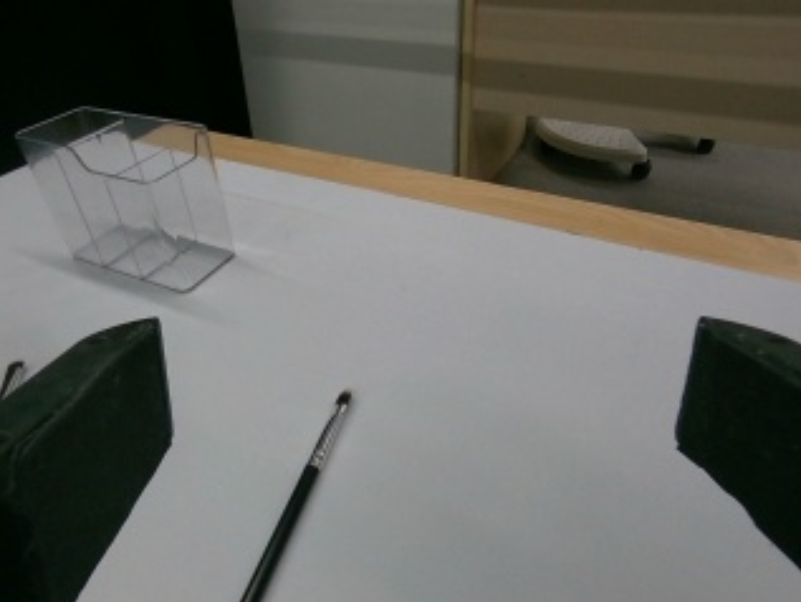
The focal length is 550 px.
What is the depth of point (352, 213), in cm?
46.6
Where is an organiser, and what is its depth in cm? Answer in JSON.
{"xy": [137, 233], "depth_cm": 36.7}
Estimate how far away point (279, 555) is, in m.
0.231
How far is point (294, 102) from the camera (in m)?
1.708
